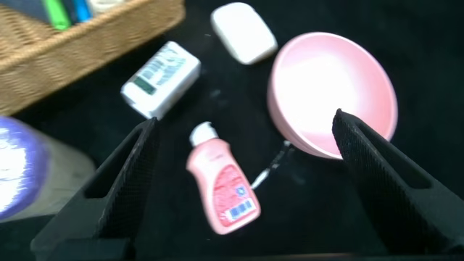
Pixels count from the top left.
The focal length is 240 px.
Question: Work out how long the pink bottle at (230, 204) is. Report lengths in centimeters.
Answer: 11.2 cm

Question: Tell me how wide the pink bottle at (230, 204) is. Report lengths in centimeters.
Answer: 4.6 cm

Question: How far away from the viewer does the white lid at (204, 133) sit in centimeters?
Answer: 25.8 cm

